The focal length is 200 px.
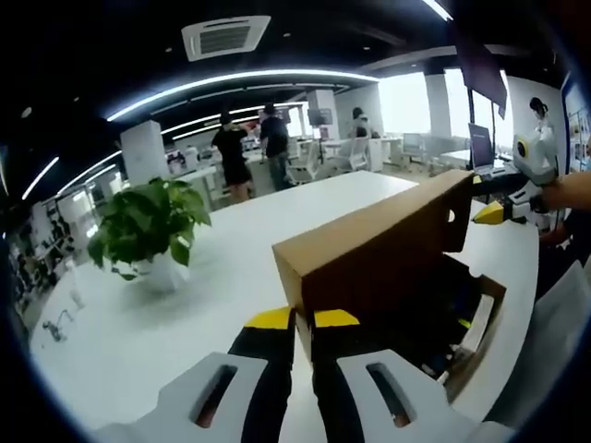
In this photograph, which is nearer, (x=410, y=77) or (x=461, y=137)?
(x=461, y=137)

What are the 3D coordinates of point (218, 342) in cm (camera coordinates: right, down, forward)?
(-15.9, 23.1, 28.9)

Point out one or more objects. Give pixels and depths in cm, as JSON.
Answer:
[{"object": "long white table", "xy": [231, 240], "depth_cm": 65.3}, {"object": "potted plant", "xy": [148, 226], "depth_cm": 28.9}, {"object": "cardboard shoe box", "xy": [434, 313], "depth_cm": 23.2}]

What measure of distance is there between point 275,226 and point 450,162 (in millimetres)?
2365

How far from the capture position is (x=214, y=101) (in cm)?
452.9

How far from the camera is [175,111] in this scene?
407.8 centimetres

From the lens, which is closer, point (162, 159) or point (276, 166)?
point (276, 166)

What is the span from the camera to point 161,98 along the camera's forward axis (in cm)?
295.3

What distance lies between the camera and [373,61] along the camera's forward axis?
3451 millimetres

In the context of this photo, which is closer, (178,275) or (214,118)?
(178,275)

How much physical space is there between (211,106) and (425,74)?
6.227 metres

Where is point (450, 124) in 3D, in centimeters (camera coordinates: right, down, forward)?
(350.3, -228.0, 322.2)

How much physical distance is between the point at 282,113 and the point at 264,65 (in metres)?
1.585

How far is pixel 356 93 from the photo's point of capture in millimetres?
5228

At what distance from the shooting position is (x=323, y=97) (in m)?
5.600

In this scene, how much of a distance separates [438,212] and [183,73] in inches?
168.86

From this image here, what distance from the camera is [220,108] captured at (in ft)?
16.970

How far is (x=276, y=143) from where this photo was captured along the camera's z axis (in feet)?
8.805
